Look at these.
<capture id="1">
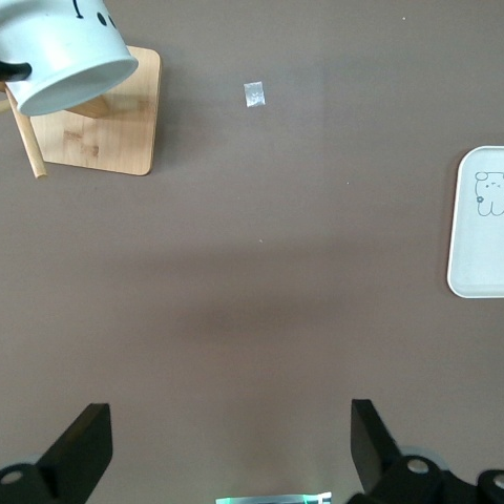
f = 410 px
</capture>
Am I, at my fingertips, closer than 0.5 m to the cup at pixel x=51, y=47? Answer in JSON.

{"answer": true}

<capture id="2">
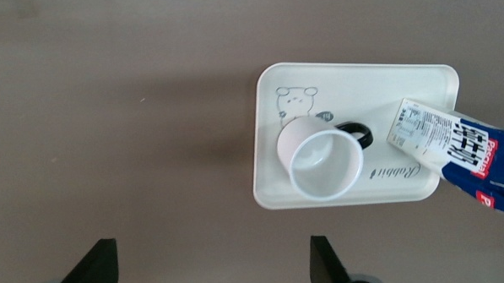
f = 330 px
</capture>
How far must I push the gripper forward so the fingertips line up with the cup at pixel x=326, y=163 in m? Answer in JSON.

{"answer_m": 0.325}

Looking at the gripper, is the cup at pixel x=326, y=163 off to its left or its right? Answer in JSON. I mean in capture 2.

{"answer": "right"}

